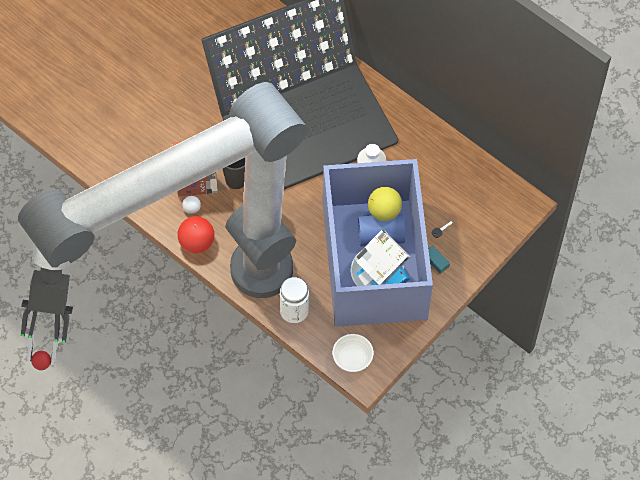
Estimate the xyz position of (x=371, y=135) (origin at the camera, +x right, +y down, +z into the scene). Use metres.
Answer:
(0.115, -0.234, 4.445)

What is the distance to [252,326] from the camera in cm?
519.3

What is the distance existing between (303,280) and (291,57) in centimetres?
57.0

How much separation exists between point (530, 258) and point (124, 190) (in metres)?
1.339

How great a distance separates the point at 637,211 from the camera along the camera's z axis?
536.3 cm

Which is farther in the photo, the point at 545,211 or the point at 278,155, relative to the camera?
the point at 545,211

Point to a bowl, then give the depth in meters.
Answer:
(353,353), 4.210 meters

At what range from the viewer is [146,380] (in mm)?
5119

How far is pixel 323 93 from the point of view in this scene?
449.3cm

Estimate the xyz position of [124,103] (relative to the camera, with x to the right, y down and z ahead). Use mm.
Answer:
(-442, -308, 4490)

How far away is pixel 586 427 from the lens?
507.5 cm

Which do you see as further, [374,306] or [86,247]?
[374,306]

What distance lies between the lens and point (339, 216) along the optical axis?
14.308 feet

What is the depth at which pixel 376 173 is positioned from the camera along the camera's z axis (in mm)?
4258

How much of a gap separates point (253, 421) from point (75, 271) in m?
0.639

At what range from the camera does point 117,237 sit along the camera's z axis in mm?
5307

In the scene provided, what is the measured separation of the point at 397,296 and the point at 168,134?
691 millimetres

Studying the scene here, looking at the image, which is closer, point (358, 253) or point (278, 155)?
point (278, 155)

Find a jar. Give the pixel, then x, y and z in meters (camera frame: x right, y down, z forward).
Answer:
(294,300), at (-0.053, 0.126, 4.148)
